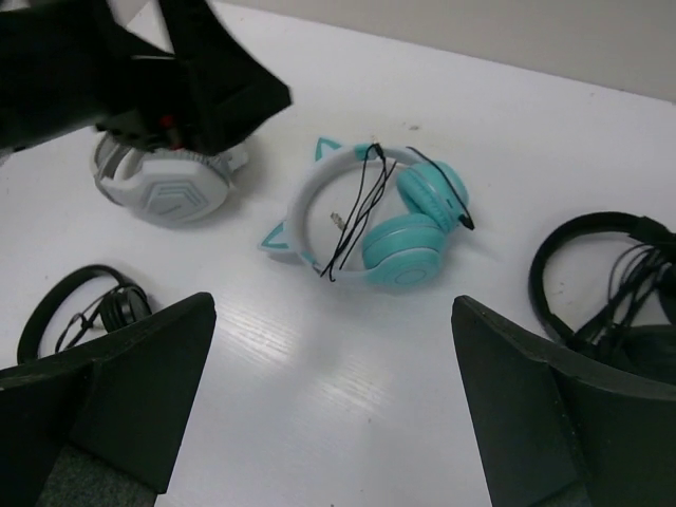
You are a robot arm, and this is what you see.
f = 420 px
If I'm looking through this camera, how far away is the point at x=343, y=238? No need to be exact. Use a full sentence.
Along the camera's viewing axis, the point at x=343, y=238 is 50 cm out.
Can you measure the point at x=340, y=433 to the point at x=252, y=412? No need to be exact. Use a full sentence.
The actual distance between the point at x=340, y=433 and the point at x=252, y=412 is close to 10 cm.
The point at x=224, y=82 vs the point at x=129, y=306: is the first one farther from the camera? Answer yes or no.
No.
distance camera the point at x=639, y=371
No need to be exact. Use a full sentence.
Relative to the camera, the point at x=639, y=371 sits at a depth of 35 cm.
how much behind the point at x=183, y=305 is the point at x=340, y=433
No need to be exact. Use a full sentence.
The point at x=340, y=433 is more remote from the camera than the point at x=183, y=305 by 29 cm.
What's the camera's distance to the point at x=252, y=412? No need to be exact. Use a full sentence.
The z-distance from the camera to the point at x=252, y=412 is 43 cm.
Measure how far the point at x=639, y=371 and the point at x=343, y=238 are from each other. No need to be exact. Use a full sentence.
distance from the point at x=639, y=371 to the point at x=343, y=238 is roughly 32 cm
